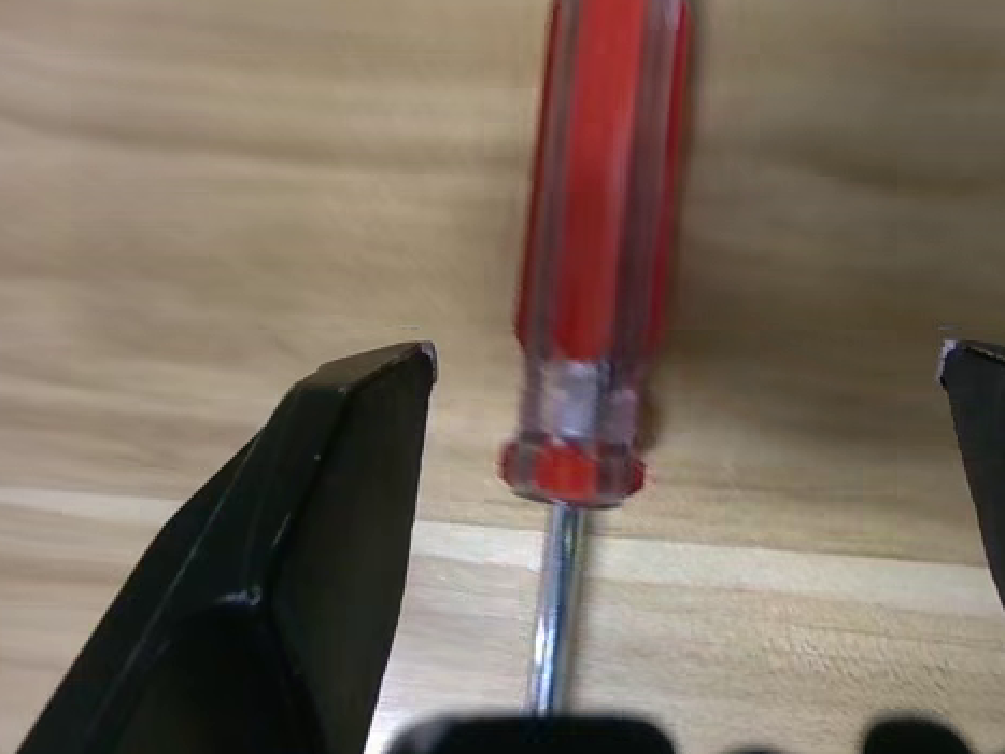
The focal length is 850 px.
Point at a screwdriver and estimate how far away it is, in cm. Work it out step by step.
Position in the image: (601, 225)
Opposite edges: (517, 329), (656, 344)
Apparent size = √((656 − 517)² + (344 − 329)²) = 140 px
True size ≈ 2.2 cm
Depth = focal length × true size / apparent size = 850 × 2.2 / 140 = 13.4 cm
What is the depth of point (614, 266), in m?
0.133
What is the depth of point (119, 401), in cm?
15.2
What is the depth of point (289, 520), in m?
0.065
